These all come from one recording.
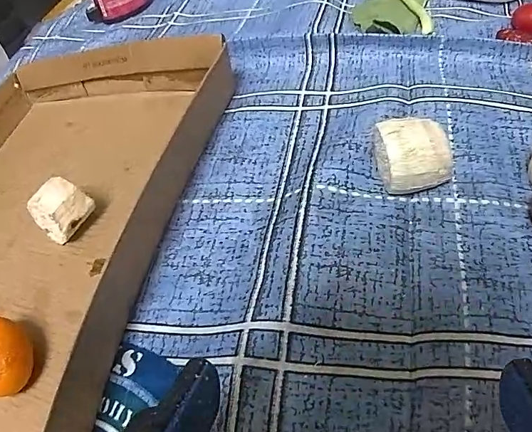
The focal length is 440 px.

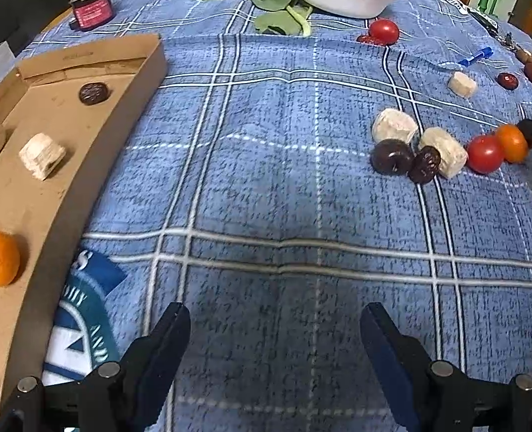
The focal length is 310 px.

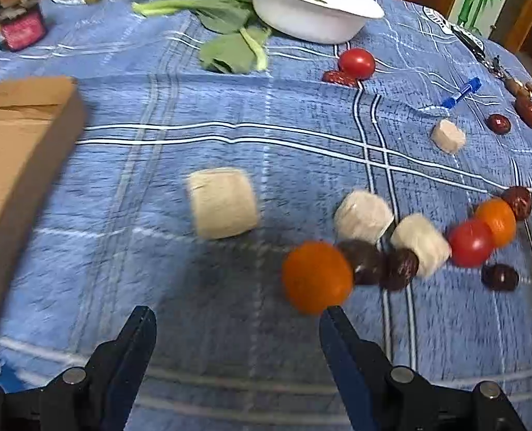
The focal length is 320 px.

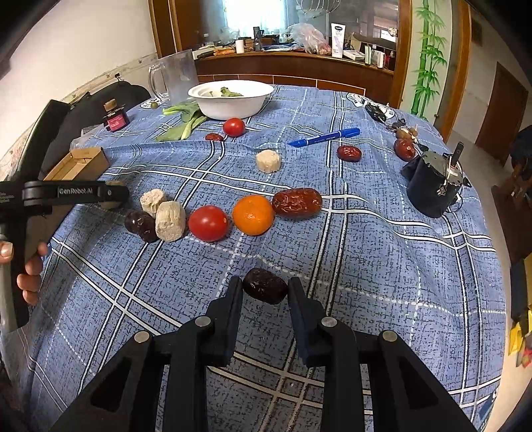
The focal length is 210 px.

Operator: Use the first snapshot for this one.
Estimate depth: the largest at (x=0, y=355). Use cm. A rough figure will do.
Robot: 16 centimeters
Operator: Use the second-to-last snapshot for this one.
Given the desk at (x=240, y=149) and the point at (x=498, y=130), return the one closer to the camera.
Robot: the desk at (x=240, y=149)
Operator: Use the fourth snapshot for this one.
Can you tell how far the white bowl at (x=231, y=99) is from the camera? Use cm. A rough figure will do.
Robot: 26 centimeters
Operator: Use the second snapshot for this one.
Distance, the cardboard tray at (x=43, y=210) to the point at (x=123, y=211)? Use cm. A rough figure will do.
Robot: 7 centimeters
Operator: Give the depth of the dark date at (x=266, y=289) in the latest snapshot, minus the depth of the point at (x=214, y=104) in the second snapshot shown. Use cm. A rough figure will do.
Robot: -11 centimeters
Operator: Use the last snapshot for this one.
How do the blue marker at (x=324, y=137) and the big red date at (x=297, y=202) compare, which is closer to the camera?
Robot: the big red date
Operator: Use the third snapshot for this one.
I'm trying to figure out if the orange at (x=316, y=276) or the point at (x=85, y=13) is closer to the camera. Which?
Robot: the orange at (x=316, y=276)
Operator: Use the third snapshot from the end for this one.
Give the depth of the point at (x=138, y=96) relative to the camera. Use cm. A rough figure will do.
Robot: 20 centimeters
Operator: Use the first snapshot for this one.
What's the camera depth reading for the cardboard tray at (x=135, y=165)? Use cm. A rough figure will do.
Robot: 25 centimeters
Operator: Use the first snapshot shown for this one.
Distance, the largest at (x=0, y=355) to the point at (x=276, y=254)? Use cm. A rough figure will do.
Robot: 13 centimeters
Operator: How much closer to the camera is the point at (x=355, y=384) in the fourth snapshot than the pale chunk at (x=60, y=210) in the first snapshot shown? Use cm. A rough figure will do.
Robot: 16 centimeters
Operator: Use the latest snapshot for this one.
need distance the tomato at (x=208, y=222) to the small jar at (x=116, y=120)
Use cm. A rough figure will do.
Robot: 49 centimeters
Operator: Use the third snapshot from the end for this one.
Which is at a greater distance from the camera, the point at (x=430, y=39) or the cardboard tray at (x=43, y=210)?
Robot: the point at (x=430, y=39)
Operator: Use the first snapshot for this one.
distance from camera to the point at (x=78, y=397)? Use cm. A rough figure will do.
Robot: 15 centimeters
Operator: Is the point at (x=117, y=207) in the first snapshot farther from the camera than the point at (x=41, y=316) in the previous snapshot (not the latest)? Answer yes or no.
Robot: yes
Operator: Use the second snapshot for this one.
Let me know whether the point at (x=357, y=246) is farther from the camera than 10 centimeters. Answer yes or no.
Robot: yes
